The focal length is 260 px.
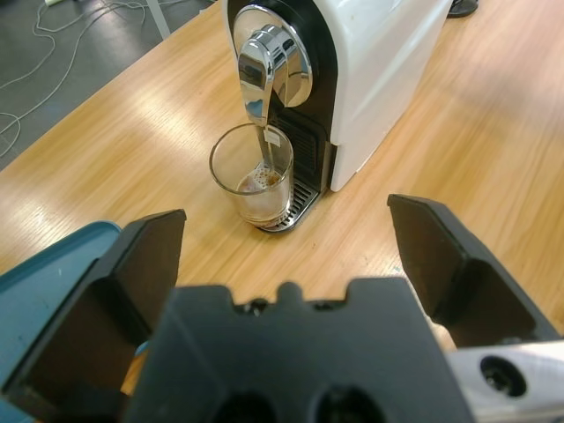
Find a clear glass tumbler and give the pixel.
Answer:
(254, 177)

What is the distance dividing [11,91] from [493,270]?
249.4 cm

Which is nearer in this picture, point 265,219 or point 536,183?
point 265,219

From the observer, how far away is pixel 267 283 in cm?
28.9

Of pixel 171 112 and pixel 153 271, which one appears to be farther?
pixel 171 112

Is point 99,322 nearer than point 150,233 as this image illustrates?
Yes

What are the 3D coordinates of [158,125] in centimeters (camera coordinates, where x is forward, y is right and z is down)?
(38.3, -19.0, -15.1)

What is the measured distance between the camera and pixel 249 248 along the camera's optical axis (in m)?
0.305

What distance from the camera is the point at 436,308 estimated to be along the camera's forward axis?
0.084 meters

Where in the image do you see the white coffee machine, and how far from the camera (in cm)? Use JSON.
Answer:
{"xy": [379, 61], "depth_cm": 18.1}

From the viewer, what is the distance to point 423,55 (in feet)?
0.869

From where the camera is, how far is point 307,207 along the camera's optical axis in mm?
295

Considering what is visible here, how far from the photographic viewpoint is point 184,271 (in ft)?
0.982

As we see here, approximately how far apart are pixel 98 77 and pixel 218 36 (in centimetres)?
159.3

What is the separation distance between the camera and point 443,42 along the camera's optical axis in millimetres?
415

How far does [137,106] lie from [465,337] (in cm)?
48.3

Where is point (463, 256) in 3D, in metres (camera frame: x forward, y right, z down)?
(0.073, 0.049, 0.008)

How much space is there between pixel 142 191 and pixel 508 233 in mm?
445

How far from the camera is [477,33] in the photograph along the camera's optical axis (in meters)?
0.420
